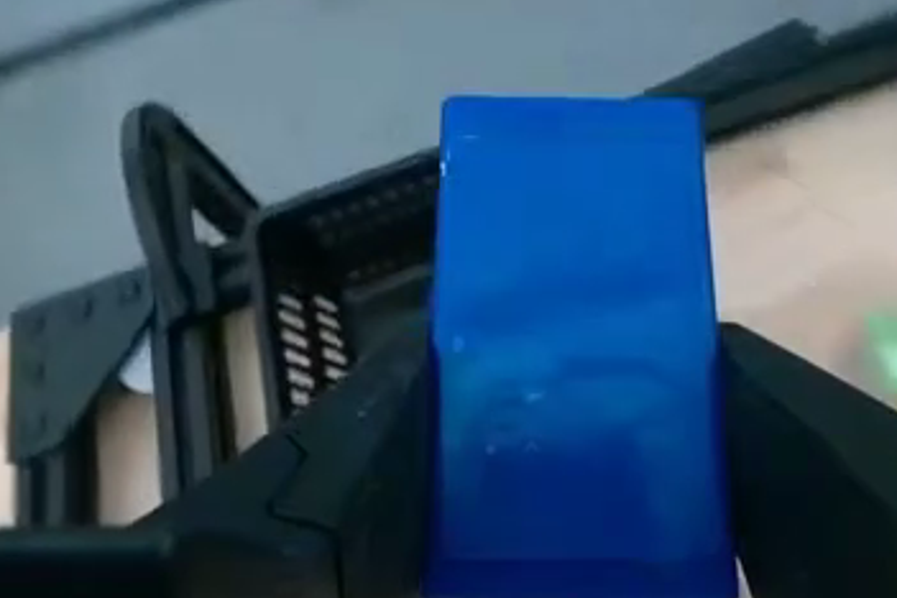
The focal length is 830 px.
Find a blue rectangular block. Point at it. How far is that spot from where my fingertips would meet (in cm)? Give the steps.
Where the fingertips would meet: at (563, 351), depth ≈ 11.0 cm
Blue rectangular block: at (576, 328), depth ≈ 9.9 cm
Ahead = object depth - fingertip depth = 9.9 - 11.0 = -1.1 cm
Right of the fingertips ≈ 0.1 cm
Down from the fingertips ≈ -0.5 cm
Straight-line distance = √(ahead² + right² + down²) = √((-1.1)² + 0.1² + (-0.5)²) = 1.2 cm
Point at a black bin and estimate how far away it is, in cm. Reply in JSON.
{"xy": [333, 259], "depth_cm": 29.8}
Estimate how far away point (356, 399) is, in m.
0.081
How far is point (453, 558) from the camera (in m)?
0.090
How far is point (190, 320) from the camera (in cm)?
29.9
